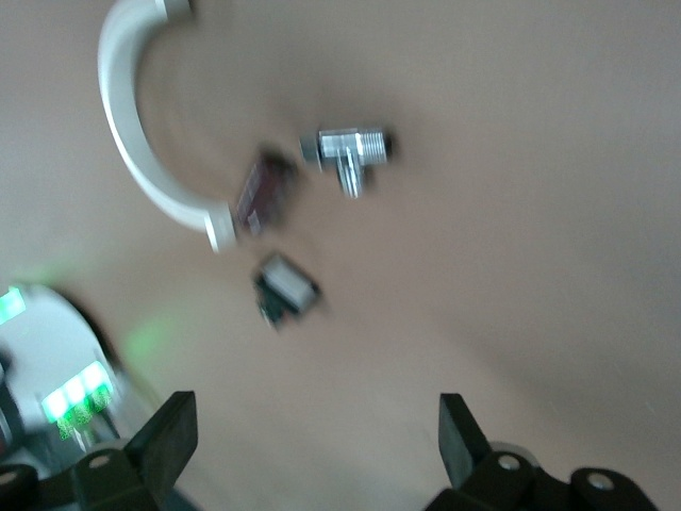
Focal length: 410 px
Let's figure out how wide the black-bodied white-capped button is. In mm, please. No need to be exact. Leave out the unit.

54

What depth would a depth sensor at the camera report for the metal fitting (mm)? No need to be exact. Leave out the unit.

263

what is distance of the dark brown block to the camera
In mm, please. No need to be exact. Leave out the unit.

301

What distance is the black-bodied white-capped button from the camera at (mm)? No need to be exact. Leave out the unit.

331

